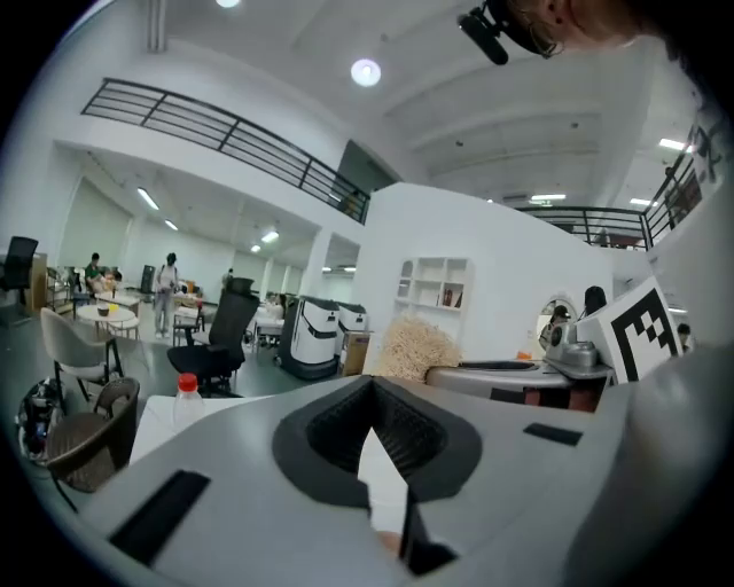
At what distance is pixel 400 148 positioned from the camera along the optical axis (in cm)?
403.8

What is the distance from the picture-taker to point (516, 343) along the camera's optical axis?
1.486m

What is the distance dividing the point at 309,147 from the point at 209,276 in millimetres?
4999

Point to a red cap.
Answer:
(187, 382)

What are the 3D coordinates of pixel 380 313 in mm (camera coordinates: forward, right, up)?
(2821, 189, -359)

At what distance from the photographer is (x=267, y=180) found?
7.104 feet

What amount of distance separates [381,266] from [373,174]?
12.318 ft

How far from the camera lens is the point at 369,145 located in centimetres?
333.7

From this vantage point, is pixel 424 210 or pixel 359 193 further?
pixel 359 193

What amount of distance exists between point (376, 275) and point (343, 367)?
5.315 ft

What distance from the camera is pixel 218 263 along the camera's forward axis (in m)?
4.667

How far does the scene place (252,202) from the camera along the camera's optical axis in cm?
246.3

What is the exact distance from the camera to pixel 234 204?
252.4cm

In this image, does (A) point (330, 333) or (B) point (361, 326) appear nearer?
(A) point (330, 333)

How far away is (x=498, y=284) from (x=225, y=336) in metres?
2.793

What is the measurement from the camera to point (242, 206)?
261.7cm

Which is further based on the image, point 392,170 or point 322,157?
point 392,170

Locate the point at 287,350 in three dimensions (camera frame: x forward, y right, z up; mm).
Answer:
(2060, -1050, -758)
